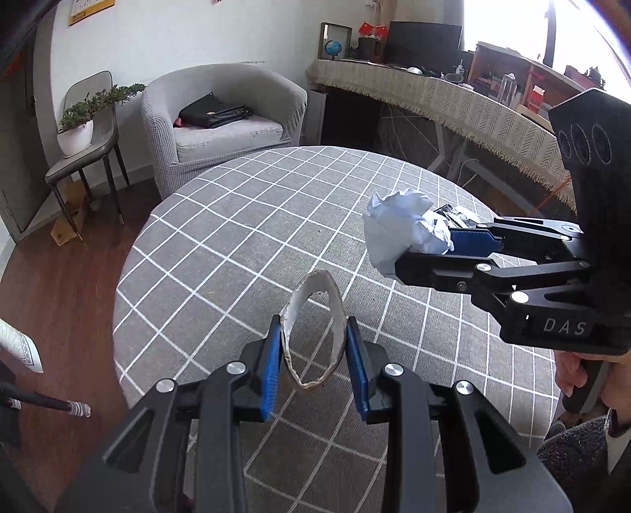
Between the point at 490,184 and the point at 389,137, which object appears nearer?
the point at 490,184

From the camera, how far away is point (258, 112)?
40.46 inches

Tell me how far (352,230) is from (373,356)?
0.156m

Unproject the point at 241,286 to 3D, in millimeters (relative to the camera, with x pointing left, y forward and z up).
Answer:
(52, 171, -18)

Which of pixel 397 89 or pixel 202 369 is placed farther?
pixel 397 89

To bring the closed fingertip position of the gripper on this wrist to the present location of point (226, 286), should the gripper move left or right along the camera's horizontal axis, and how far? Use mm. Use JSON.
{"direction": "left", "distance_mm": 63}

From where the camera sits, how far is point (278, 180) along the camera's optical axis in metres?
0.280

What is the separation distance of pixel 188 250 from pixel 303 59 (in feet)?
5.446

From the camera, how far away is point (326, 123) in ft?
4.463

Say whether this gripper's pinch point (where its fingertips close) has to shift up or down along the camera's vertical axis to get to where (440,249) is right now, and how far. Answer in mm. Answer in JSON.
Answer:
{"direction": "up", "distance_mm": 41}

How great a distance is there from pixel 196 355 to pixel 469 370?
0.614 ft

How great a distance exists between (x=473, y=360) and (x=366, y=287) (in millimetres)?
105

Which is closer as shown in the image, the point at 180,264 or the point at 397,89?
the point at 180,264

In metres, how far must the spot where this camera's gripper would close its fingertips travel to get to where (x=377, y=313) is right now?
0.058

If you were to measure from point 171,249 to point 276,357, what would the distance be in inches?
6.03

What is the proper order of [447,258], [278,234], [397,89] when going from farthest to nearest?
[397,89] > [278,234] > [447,258]

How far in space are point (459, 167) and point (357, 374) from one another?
1241mm

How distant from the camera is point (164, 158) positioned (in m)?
0.723

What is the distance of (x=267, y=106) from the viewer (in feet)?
3.198

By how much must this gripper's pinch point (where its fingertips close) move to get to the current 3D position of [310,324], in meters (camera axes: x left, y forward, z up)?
(0.001, 0.026, -0.007)

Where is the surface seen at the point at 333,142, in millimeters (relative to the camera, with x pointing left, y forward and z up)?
(-133, 1484, 794)

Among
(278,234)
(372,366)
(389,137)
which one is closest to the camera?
(372,366)

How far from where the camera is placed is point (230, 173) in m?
0.279

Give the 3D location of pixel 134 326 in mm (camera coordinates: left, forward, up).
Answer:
(128, 134, -46)

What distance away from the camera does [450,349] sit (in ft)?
0.487

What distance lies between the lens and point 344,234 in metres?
0.222

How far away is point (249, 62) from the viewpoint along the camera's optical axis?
1.068 meters
